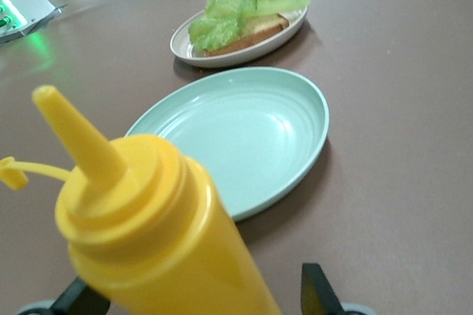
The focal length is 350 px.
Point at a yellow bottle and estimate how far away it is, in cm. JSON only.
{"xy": [149, 229], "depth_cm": 8.0}
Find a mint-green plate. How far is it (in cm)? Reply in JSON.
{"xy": [252, 123], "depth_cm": 33.2}
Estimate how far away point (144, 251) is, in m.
0.082
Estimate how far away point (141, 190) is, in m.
0.082
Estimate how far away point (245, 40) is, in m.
0.444
